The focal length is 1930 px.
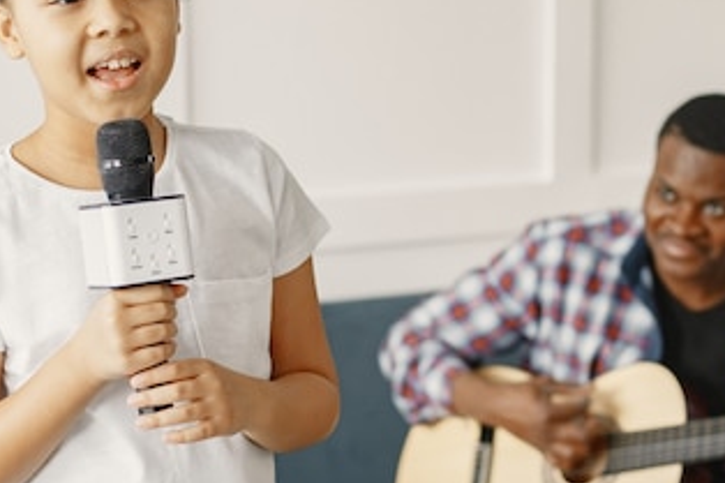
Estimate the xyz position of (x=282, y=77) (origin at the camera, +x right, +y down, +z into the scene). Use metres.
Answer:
(-0.14, -0.29, 3.42)

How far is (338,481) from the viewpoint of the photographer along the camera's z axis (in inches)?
128

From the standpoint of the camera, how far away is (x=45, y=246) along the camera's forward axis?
138cm

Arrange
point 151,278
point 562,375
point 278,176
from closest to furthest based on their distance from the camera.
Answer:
point 151,278 → point 278,176 → point 562,375

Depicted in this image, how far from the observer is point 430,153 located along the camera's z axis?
141 inches

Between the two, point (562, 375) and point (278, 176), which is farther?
point (562, 375)

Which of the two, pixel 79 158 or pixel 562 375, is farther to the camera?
pixel 562 375

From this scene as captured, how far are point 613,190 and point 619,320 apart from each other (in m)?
0.98

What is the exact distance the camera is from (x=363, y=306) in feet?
11.1

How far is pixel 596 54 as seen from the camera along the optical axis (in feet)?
12.2

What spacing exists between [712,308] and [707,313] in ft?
0.03

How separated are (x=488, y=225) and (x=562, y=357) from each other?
796mm

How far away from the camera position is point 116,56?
1.35m

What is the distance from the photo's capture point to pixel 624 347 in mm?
2810

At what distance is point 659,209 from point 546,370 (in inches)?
12.0

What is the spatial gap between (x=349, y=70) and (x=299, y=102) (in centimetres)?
12

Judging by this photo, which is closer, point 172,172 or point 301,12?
point 172,172

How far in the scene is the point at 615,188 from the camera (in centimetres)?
377

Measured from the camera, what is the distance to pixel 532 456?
2.82m

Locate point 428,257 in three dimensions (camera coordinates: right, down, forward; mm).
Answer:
(123, 30, 3593)

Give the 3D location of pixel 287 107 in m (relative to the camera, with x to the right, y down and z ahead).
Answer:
(-0.13, -0.24, 3.43)

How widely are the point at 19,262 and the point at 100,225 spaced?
0.13 metres

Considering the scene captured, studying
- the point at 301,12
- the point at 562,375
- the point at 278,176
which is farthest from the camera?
the point at 301,12
